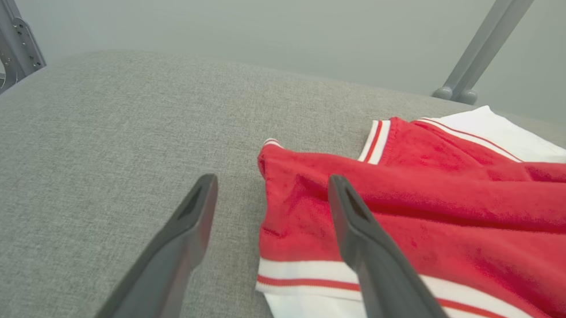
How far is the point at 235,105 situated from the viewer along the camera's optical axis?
0.247 m

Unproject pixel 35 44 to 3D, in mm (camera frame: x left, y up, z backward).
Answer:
(520, 243, -539)

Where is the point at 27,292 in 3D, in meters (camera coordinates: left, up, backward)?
(0.125, -0.065, -0.120)

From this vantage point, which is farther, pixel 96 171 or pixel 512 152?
pixel 512 152

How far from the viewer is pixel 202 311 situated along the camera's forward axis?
12.9 cm

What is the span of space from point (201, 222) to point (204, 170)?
0.350 ft

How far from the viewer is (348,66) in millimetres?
589

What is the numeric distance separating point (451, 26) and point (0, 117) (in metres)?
0.670

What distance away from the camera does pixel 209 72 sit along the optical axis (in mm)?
281

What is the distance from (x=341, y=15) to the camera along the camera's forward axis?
0.522 m

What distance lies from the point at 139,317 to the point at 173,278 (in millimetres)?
12

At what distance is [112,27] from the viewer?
0.514m

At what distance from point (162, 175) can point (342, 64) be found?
1.631 feet

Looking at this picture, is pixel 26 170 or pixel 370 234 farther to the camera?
pixel 26 170

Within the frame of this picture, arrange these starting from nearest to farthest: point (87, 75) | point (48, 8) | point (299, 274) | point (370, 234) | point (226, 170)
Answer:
point (370, 234)
point (299, 274)
point (226, 170)
point (87, 75)
point (48, 8)

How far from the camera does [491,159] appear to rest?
234 mm

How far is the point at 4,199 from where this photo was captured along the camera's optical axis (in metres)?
0.151

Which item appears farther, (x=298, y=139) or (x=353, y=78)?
(x=353, y=78)

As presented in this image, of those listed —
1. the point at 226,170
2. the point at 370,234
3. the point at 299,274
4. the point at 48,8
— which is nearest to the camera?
the point at 370,234

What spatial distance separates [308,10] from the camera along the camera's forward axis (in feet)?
1.672

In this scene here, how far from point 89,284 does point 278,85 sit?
0.753 feet

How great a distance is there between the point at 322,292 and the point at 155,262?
0.098 metres

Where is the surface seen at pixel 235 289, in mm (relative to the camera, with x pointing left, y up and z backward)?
(24, -67, -139)
